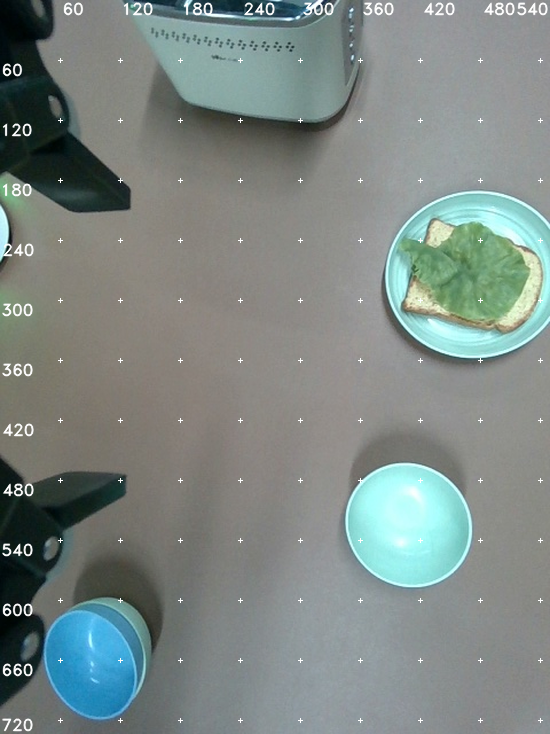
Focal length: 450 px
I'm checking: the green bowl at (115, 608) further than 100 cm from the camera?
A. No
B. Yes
A
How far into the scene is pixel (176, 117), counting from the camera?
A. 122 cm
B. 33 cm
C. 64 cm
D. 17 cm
C
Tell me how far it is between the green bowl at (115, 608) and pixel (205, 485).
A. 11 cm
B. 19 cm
B
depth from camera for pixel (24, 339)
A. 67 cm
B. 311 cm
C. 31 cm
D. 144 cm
A
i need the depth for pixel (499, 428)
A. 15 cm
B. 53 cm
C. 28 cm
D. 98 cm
B
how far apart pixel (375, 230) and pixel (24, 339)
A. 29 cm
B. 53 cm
B
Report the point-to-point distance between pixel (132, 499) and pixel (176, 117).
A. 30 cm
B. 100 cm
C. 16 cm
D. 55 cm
D
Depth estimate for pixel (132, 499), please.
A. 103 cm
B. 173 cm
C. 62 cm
C
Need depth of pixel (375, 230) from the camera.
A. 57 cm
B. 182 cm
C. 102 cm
A
